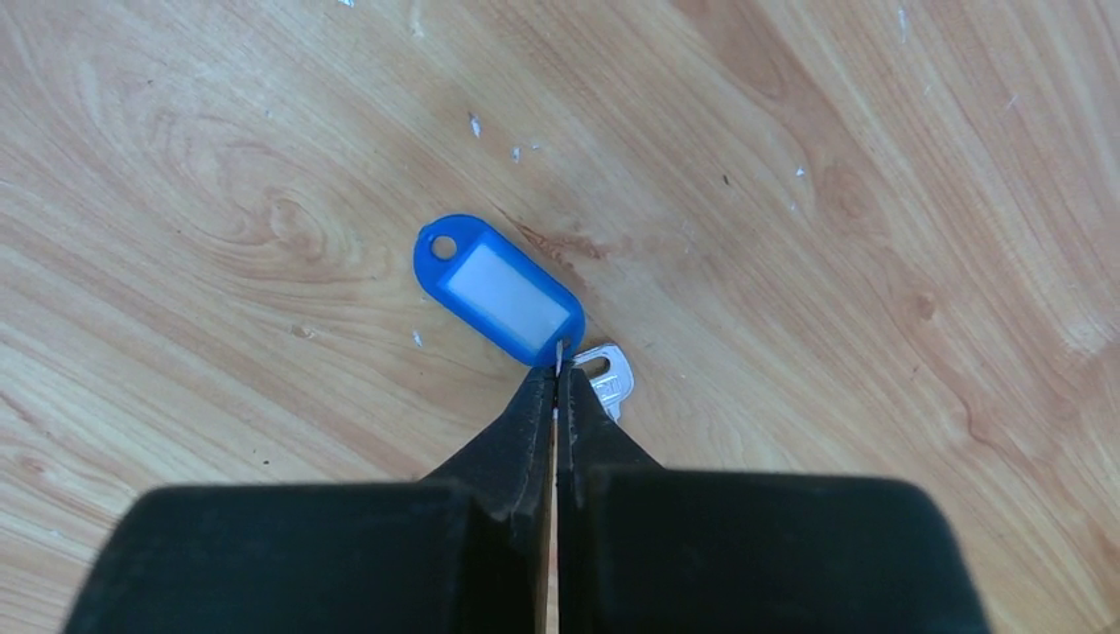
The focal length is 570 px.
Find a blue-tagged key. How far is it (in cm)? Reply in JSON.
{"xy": [476, 271], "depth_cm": 13.3}
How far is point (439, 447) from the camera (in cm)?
15.9
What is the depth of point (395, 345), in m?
0.144
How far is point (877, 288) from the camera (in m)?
0.163
